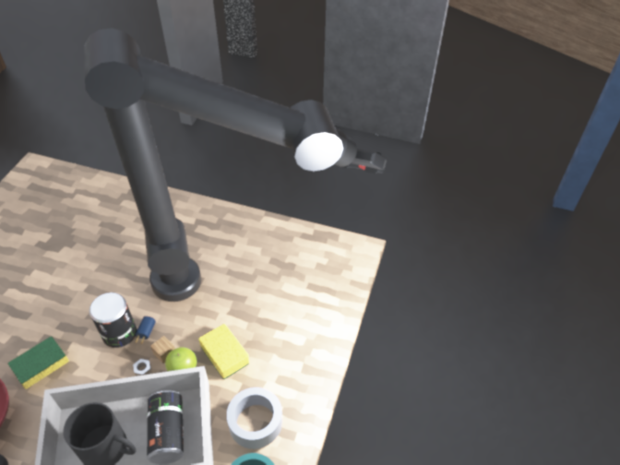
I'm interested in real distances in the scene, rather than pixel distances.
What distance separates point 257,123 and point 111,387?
59.2cm

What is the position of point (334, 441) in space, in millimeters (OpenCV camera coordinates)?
(81, 690, 1967)

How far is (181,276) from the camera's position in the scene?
136.3cm

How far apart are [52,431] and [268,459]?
0.414 meters

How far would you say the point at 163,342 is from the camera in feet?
4.193

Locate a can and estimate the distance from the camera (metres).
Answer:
(113,319), 1.229 metres

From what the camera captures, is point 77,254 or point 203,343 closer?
point 203,343

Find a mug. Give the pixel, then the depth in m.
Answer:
(94, 430), 1.183 m

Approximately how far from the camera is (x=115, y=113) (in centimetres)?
100.2

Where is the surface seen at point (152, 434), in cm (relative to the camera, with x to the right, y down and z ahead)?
(-29.1, 37.4, 112.0)

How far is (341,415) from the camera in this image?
202.5 cm

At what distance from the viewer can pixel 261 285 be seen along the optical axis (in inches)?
55.82

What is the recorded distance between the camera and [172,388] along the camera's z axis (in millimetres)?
1227

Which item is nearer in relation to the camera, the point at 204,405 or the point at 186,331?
the point at 204,405

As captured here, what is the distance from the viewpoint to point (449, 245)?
251.4cm

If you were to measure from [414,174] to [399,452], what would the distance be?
4.345 ft

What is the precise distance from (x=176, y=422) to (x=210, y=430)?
7.4 centimetres

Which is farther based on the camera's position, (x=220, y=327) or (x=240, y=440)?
(x=220, y=327)

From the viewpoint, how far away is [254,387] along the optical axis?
3.926 feet
